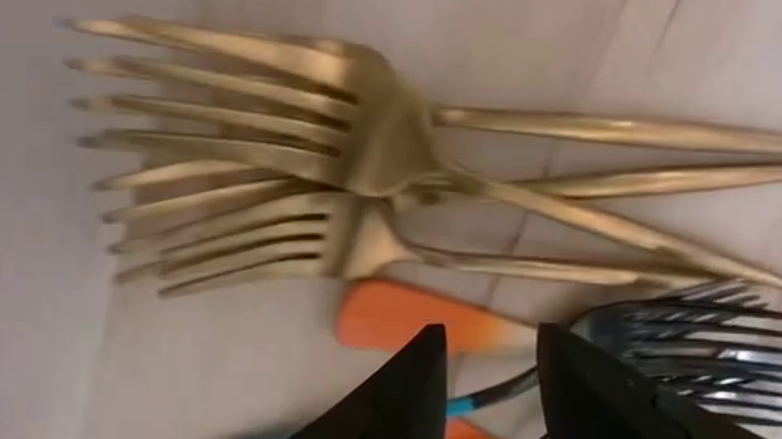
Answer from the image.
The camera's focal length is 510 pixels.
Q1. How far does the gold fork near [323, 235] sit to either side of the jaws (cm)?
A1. 4.1 cm to the left

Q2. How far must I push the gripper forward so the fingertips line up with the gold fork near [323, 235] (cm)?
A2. 1.9 cm

